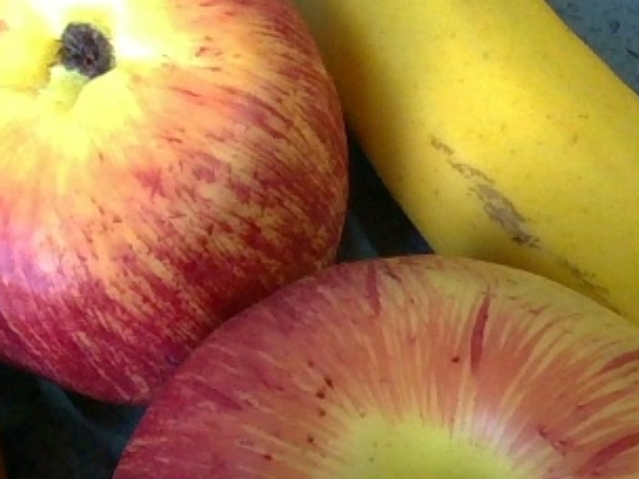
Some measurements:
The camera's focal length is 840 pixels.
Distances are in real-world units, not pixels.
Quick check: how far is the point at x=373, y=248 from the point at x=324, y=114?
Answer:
~4.4 centimeters
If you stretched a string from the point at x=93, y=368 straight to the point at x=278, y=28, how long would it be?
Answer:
~5.3 centimeters
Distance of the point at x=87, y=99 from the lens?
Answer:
~11.0 centimeters
